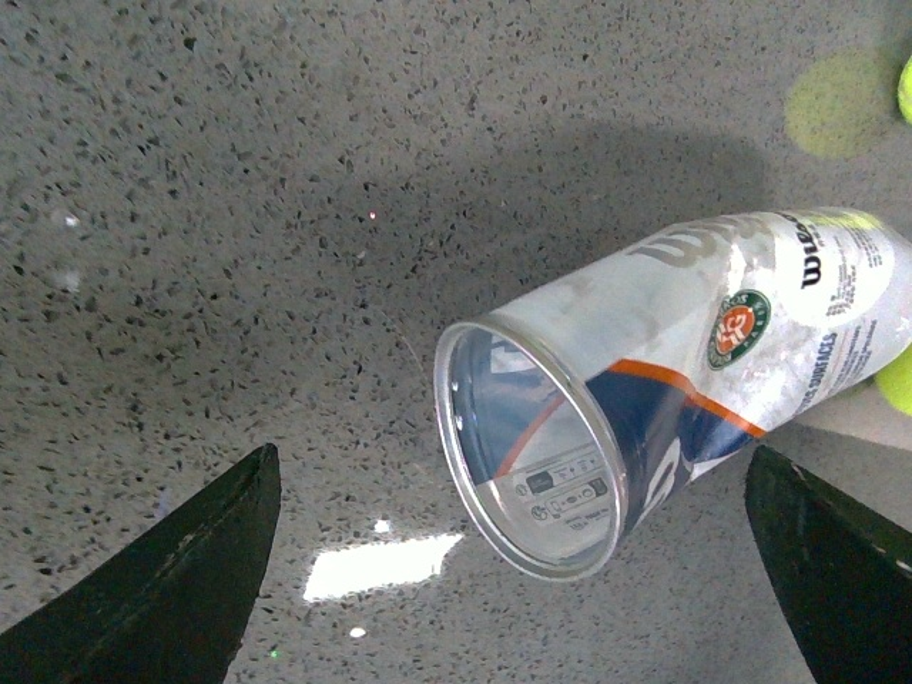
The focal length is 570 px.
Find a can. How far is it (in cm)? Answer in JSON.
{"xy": [609, 385], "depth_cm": 12.8}
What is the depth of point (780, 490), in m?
0.09
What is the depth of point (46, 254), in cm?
12.5
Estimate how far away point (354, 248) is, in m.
0.17
